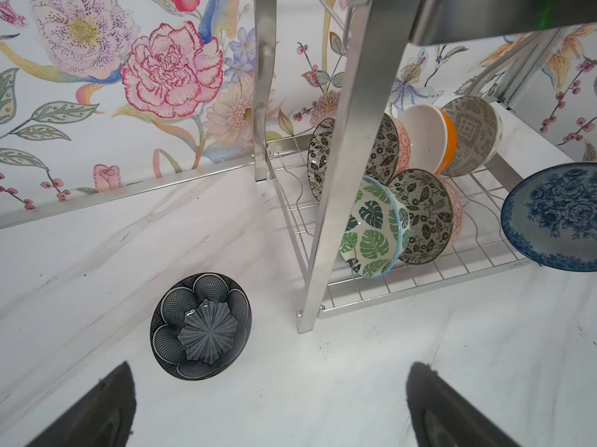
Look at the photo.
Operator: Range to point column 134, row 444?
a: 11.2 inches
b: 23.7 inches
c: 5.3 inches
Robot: a
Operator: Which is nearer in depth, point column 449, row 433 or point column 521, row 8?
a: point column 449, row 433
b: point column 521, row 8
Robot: a
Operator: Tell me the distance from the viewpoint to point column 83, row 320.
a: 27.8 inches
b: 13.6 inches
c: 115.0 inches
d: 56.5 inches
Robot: b
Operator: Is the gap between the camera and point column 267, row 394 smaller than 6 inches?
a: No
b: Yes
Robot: a
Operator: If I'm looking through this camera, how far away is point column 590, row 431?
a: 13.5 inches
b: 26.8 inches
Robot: a
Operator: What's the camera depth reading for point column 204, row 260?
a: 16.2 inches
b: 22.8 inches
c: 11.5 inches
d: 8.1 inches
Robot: a
